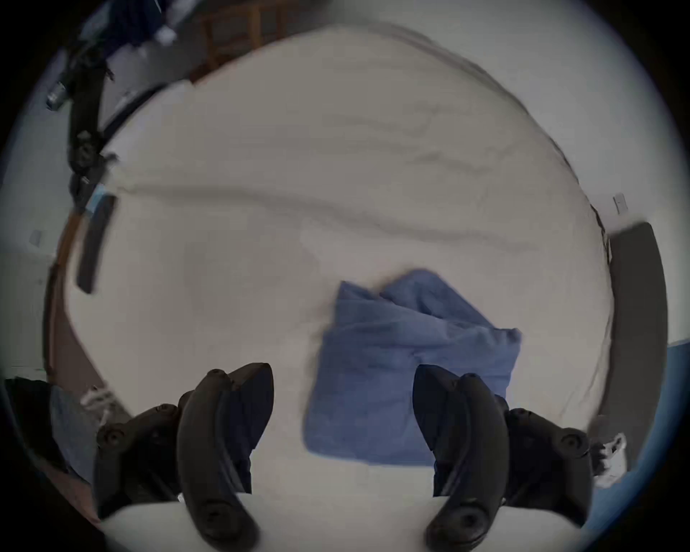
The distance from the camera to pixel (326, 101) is 24.8 centimetres.
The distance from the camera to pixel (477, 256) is 24.9 centimetres.
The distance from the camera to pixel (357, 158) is 23.6 centimetres.
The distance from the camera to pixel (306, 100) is 24.2 centimetres.
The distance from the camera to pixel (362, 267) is 21.3 centimetres.
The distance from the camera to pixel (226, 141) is 20.7 centimetres.
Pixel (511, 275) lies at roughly 26.1 centimetres from the camera.
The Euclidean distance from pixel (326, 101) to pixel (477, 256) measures 33.3 centimetres.
